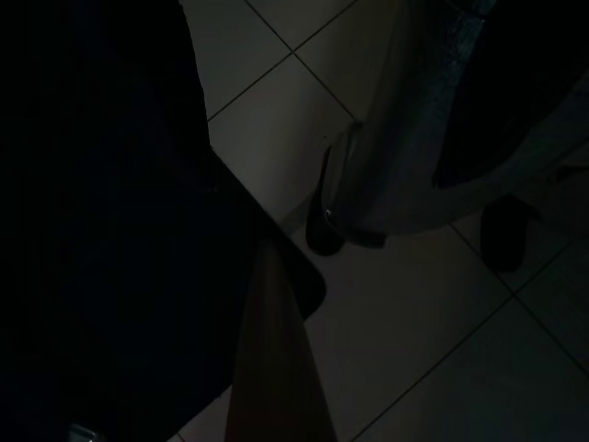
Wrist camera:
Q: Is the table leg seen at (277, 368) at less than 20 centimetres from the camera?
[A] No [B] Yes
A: B
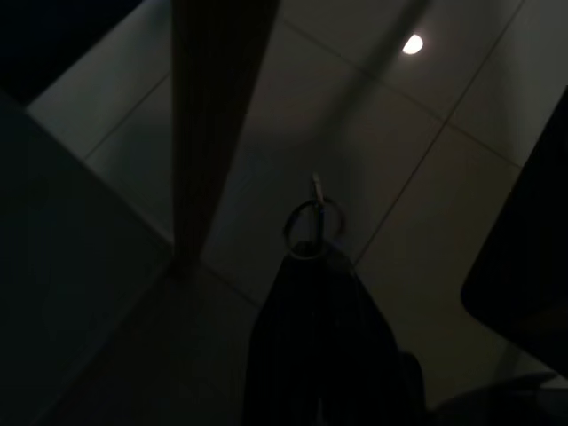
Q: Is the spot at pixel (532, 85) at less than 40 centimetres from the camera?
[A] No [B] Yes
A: A
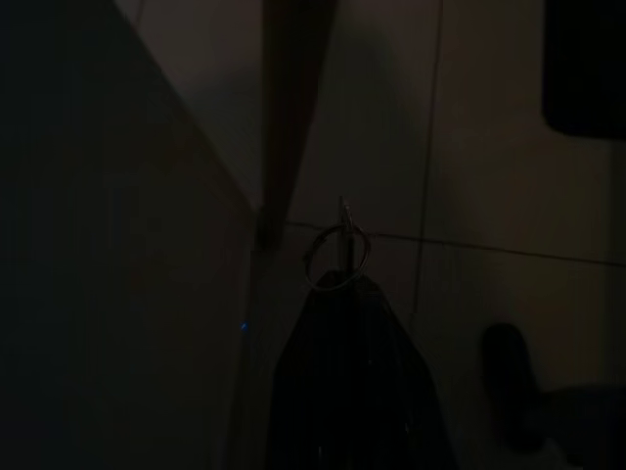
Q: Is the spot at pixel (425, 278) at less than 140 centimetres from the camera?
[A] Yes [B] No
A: A
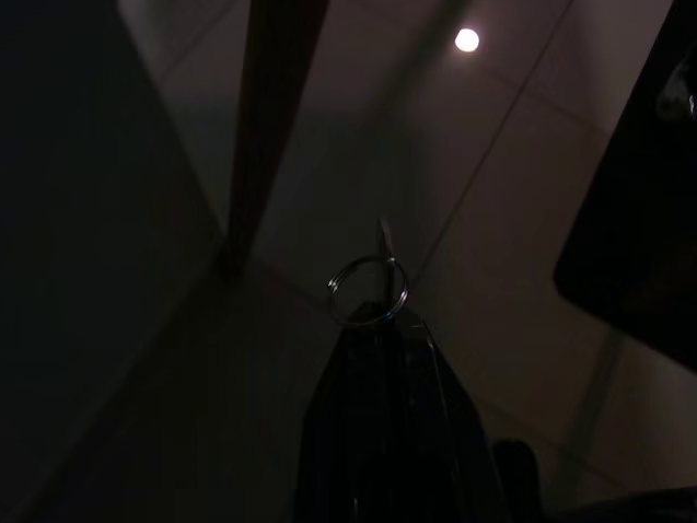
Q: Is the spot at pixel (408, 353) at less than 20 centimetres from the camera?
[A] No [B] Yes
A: B
